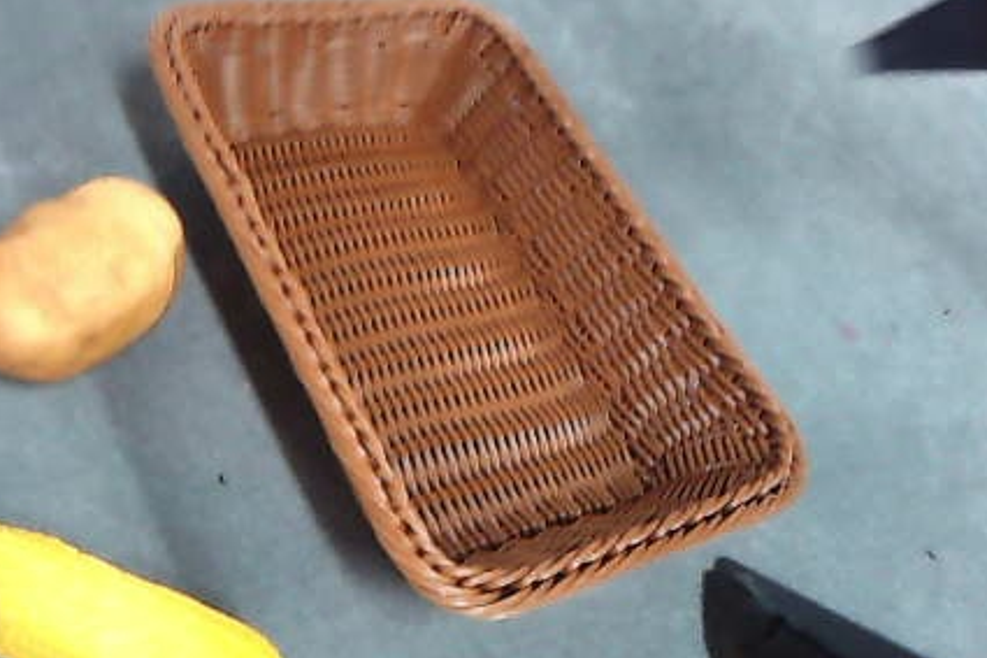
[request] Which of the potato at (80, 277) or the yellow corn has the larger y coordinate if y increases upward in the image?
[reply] the potato
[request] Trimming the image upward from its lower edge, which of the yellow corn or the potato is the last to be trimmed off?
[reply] the potato
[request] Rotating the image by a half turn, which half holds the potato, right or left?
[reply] right
